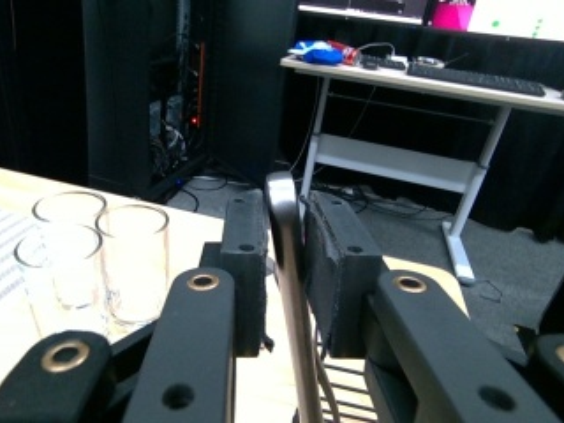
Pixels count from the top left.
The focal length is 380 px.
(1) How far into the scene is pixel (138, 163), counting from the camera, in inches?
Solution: About 62.9 inches
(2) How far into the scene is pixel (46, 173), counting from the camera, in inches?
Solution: About 58.1 inches
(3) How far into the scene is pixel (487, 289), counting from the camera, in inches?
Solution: About 62.1 inches
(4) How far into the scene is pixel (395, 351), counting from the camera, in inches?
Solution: About 2.6 inches
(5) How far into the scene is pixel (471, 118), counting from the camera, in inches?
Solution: About 66.9 inches
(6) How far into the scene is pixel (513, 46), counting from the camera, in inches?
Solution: About 65.5 inches
